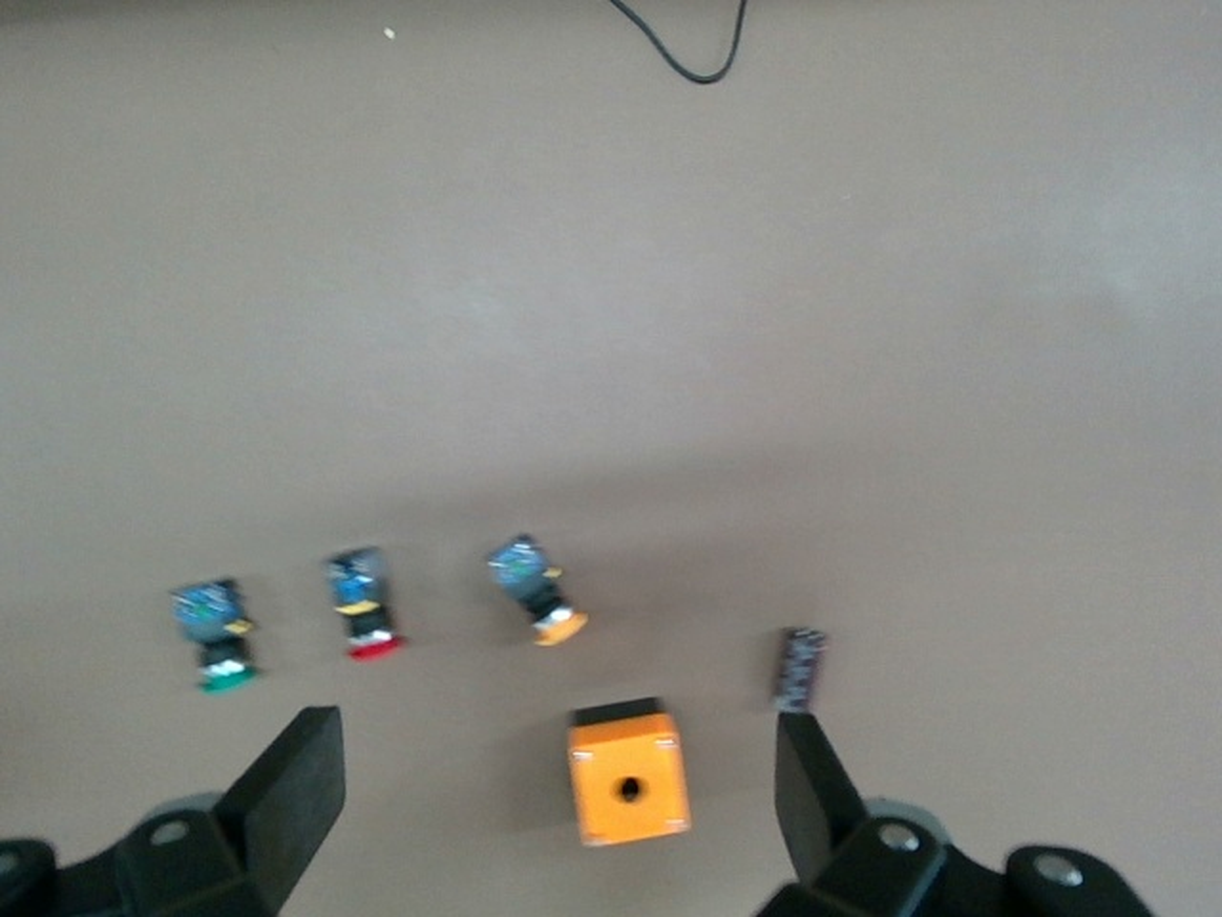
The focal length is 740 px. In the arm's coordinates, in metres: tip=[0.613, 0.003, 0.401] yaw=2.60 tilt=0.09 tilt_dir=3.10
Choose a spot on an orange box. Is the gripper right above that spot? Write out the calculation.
Orange box: pixel (625, 753)
Where the gripper would land: (556, 500)
Error right in the image: about 0.045 m
Error up in the image: about -0.177 m
Image right, in the arm's axes = (cos(yaw), sin(yaw)) = (cos(2.60), sin(2.60)) = (-0.857, 0.516)
Image up, in the arm's axes = (-sin(yaw), cos(yaw)) = (-0.516, -0.857)
Move = error right * image right + error up * image up = 0.045 * (-0.857, 0.516) + (-0.177) * (-0.516, -0.857) = (0.053, 0.175) m
Target = tip + move = (0.613, 0.003) + (0.053, 0.175) = (0.666, 0.178) m
Length of the move = sqrt(0.053^2 + 0.175^2) = 0.183 m
Lined up (within 0.02 m)? 0.183 >= 0.02, so no
